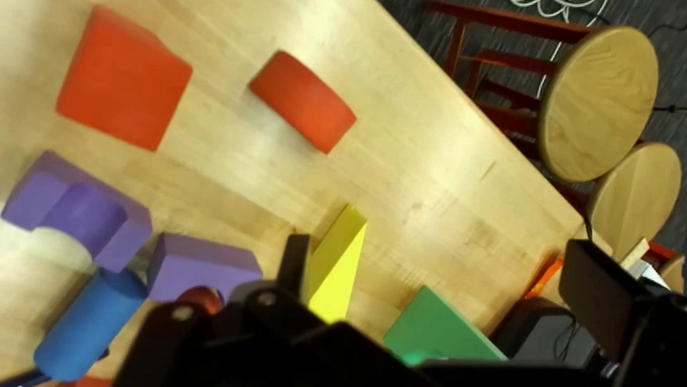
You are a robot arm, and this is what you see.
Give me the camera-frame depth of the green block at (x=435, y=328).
about 46.0 centimeters
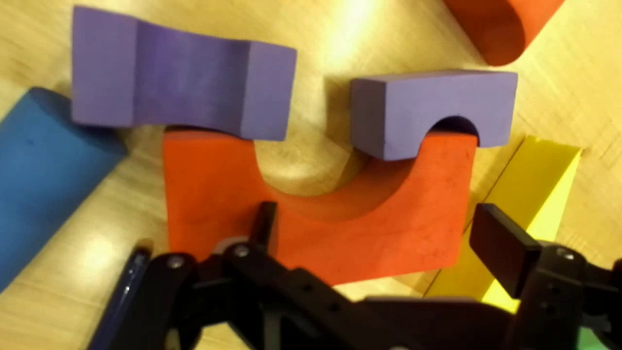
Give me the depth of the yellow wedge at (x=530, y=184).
about 20.8 centimeters
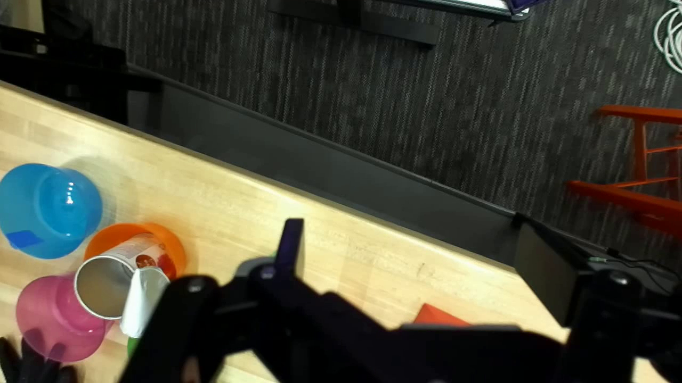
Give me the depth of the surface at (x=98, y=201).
about 50.4 centimeters
